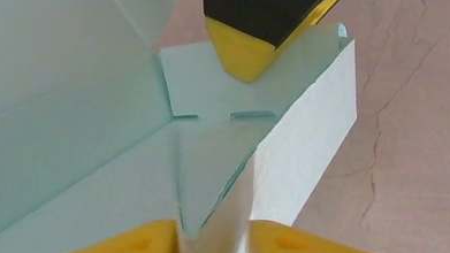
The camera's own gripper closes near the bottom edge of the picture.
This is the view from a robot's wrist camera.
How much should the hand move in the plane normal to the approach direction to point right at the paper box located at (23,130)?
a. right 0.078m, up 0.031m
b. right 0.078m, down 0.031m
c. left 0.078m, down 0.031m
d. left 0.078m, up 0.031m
c.
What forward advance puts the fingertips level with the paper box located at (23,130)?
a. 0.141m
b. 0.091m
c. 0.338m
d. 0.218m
b.
